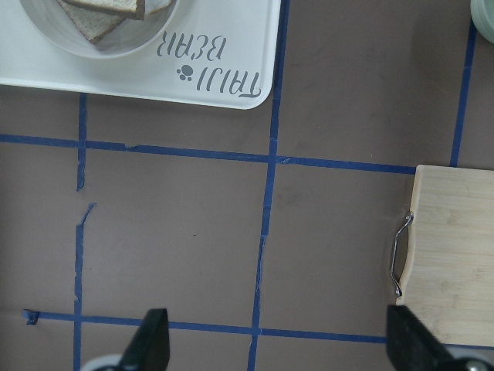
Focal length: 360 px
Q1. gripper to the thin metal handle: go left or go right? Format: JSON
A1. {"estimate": "right"}

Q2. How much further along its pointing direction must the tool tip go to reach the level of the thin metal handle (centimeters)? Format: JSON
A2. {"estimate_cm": 30.8}

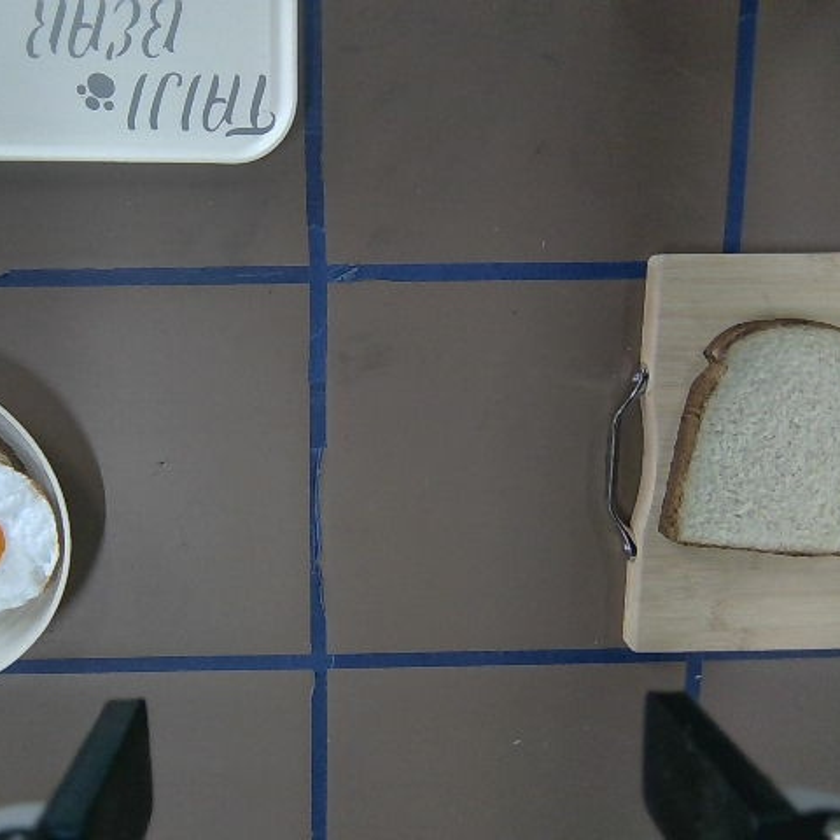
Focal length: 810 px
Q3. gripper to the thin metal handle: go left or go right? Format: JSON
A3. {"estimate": "right"}

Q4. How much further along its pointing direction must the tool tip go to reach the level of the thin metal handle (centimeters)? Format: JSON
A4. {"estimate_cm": 31.8}

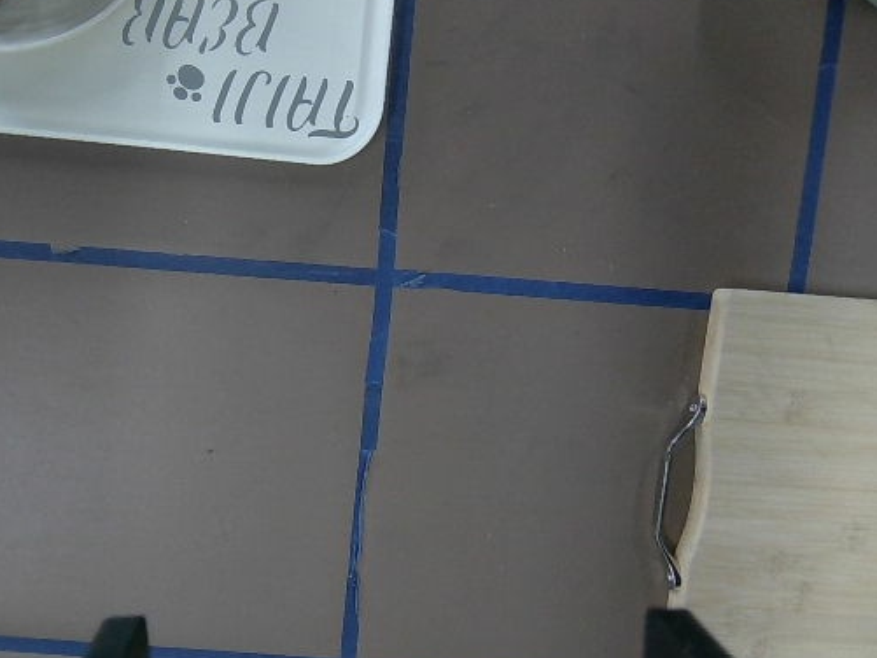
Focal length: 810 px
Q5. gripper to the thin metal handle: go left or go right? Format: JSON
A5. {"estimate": "right"}

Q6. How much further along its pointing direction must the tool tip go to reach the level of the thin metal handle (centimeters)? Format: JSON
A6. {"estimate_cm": 30.6}

